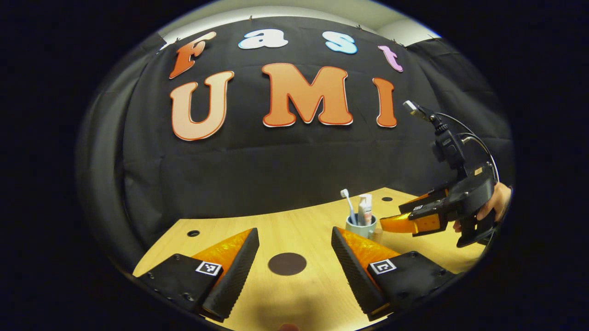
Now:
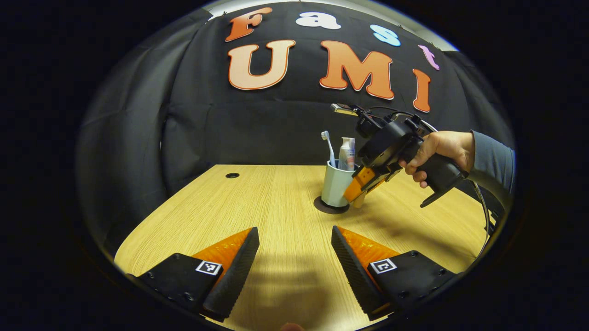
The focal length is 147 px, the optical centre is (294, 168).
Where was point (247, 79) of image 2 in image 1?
[189, 128]
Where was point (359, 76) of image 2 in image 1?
[308, 103]
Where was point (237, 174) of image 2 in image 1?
[198, 232]
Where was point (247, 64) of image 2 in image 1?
[187, 108]
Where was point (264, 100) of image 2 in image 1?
[209, 151]
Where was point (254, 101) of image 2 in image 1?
[199, 153]
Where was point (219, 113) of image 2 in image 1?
[170, 168]
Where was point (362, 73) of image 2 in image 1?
[312, 98]
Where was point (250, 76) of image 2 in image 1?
[191, 123]
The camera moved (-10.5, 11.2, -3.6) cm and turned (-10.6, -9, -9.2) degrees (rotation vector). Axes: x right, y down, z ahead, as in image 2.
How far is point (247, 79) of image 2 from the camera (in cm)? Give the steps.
Match in image 1: (189, 128)
Lens distortion: too large to triangulate
Estimated depth ≈ 50.8 cm
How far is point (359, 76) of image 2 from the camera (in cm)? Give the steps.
Match in image 1: (308, 103)
Lens distortion: too large to triangulate
Estimated depth ≈ 50.2 cm
